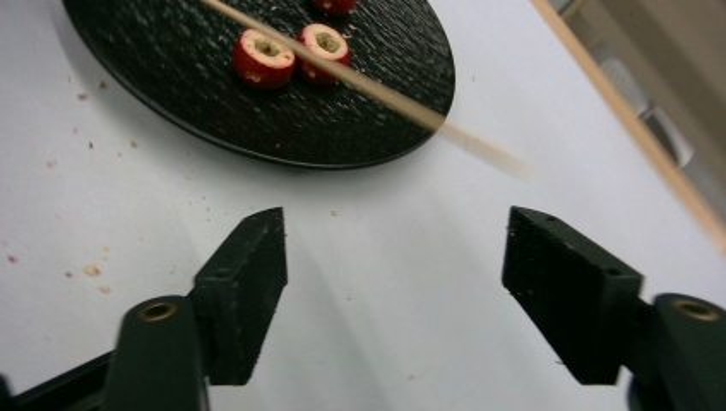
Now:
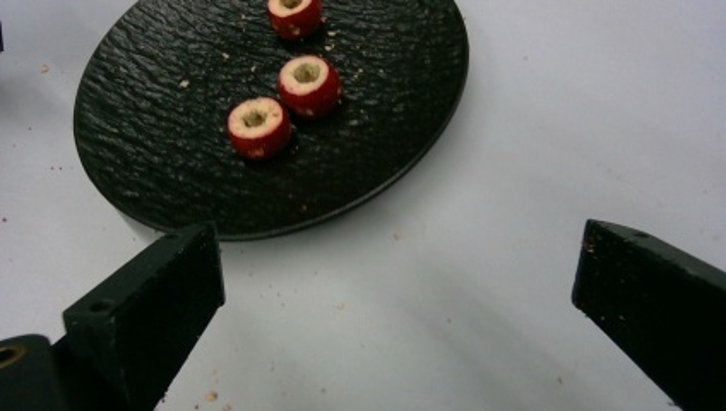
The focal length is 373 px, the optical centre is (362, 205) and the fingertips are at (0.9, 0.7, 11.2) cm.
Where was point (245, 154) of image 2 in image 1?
[240, 72]
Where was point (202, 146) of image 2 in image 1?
[196, 40]
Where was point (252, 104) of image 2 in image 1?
[268, 36]
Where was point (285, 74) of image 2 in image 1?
[309, 31]
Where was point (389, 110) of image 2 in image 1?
[374, 113]
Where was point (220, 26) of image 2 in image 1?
out of view
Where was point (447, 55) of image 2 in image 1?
[434, 101]
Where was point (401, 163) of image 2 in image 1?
[372, 156]
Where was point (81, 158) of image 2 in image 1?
out of view
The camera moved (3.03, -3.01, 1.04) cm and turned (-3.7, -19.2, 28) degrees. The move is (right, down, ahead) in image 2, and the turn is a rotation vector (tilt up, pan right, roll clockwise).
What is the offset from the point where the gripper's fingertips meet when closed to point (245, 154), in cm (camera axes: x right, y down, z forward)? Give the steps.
Match in image 1: (240, 72)
Lens distortion: small
With the camera's turn undone = (240, 72) rotated by (3.7, 19.2, -28) degrees = (313, 97)
Disparity in x = 313 − 245 = 68 px
Pixels from centre = 313 − 362 = -49 px
Depth = (focal length × move right − pixels from centre × move ahead) / disparity = (373 × 3.03 − (-49) × 1.04) / 68 = (1130.19 − (-50.96)) / 68 = 1181.15 / 68 = 17.4 cm
Right of the camera = (x − centre x) × depth / focal length = (245 − 362) × 17.4 / 373 = -5.5 cm
Down from the camera = (y − centre y) × depth / focal length = (154 − 205) × 17.4 / 373 = -2.4 cm
Offset = (right, down, depth) − fingertips = (-5.5, -2.4, 17.4) − (0.9, 0.7, 11.2) = (-6.4, -3.1, 6.2) cm
If I closed now, would that point be between the fingertips? no
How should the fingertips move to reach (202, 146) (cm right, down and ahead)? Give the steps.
Match in image 1: (196, 40)
Lens distortion: small
With the camera's turn undone = (196, 40) rotated by (3.7, 19.2, -28) degrees = (268, 93)
Disparity in x = 268 − 202 = 66 px
Pixels from centre = 268 − 362 = -94 px
Depth = (focal length × move right − pixels from centre × move ahead) / disparity = (373 × 3.03 − (-94) × 1.04) / 66 = (1130.19 − (-97.76)) / 66 = 1227.95 / 66 = 18.6 cm
Right of the camera = (x − centre x) × depth / focal length = (202 − 362) × 18.6 / 373 = -8.0 cm
Down from the camera = (y − centre y) × depth / focal length = (146 − 205) × 18.6 / 373 = -2.9 cm
Offset = (right, down, depth) − fingertips = (-8.0, -2.9, 18.6) − (0.9, 0.7, 11.2) = (-8.9, -3.6, 7.4) cm
If I closed now, would that point be between the fingertips? no
